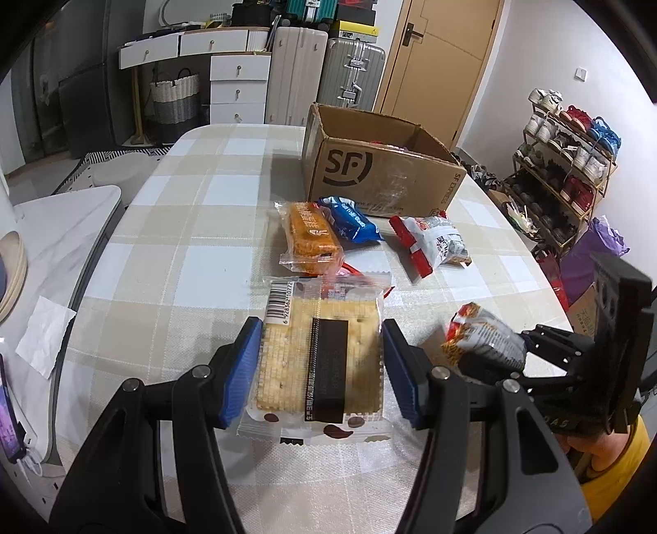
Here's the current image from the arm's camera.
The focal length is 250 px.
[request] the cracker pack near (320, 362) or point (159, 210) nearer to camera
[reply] The cracker pack near (320, 362) is closer to the camera.
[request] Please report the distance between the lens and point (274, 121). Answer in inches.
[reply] Depth: 63.3in.
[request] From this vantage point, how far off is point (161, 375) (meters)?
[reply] 0.166m from the camera.
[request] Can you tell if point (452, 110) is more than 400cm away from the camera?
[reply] no
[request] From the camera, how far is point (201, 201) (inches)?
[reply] 13.1in or so.
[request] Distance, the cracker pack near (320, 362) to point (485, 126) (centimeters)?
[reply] Close to 317.7cm.
